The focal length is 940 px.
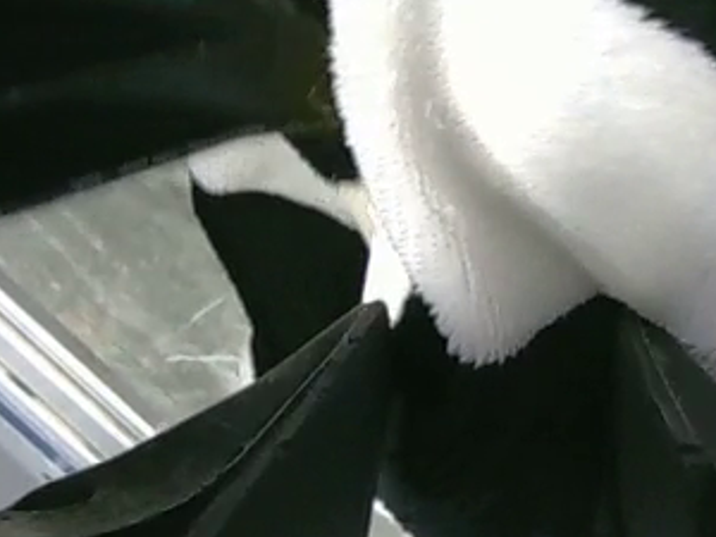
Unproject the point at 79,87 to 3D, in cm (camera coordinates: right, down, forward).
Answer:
(-4.2, -2.8, 15.1)

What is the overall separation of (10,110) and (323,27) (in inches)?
1.91

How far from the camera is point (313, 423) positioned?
103 millimetres

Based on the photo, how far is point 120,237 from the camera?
320 millimetres

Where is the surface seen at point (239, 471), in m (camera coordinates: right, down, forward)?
(-0.010, 0.018, 0.087)

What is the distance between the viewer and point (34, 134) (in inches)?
6.09

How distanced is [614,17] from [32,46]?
83 millimetres

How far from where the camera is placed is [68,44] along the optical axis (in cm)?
14.5

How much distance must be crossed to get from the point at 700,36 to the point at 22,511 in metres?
0.092

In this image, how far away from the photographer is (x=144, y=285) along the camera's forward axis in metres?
0.327

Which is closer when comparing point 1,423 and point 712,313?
point 712,313

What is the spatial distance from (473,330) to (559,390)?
0.068 feet

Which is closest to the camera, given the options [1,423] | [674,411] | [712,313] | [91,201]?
[674,411]

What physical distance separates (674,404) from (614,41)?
1.92 inches

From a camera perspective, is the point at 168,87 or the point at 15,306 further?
the point at 15,306

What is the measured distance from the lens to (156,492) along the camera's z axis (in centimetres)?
8.1

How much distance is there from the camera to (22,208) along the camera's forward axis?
155 mm

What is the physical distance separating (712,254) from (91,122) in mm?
100

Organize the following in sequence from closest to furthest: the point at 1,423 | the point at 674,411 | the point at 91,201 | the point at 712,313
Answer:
the point at 674,411 < the point at 712,313 < the point at 91,201 < the point at 1,423

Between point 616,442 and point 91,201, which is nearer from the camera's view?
point 616,442

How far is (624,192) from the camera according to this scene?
12.7 centimetres

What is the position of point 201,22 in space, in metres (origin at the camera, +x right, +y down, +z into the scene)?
(-0.024, -0.038, 0.150)

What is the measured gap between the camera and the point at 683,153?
4.81 inches
